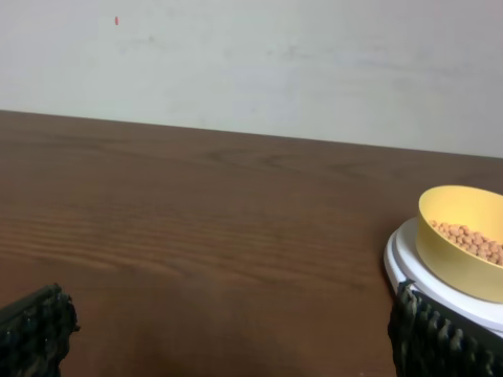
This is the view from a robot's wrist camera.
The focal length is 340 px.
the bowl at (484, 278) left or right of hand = right
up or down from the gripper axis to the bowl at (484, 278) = down
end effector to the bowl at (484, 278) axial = 5 inches
